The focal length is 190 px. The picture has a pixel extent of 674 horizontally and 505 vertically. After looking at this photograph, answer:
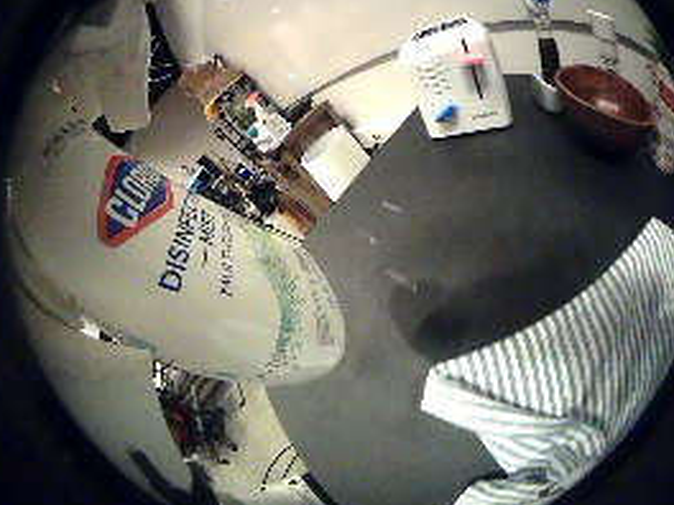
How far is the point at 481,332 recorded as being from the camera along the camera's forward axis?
0.524 feet

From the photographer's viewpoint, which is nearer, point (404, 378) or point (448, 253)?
point (404, 378)

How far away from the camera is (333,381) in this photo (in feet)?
0.78

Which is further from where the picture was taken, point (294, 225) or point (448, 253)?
point (294, 225)

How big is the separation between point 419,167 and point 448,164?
5.4cm

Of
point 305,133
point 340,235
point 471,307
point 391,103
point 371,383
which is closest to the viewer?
point 471,307

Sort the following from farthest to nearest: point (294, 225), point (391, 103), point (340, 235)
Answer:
point (294, 225), point (391, 103), point (340, 235)

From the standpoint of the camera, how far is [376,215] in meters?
0.32

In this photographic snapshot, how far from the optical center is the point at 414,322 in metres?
0.21

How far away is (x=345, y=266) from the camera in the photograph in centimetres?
31.6

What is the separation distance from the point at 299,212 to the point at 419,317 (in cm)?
178.5

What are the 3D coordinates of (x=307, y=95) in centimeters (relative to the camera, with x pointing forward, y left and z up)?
(102.1, 22.8, 104.2)

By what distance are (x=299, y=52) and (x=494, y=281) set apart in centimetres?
126.7

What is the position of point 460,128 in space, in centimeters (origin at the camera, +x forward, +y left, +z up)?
(25.3, -22.3, 21.3)

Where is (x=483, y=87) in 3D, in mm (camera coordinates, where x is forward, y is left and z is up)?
(167, -224, 239)

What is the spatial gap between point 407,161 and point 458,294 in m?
0.27

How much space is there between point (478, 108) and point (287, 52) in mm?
1179

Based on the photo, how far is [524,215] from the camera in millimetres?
164

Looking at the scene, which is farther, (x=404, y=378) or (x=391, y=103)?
(x=391, y=103)

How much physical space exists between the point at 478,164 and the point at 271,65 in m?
1.50

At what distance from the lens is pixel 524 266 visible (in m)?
0.15

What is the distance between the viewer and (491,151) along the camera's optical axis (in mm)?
220

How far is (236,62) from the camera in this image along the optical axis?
109.5cm
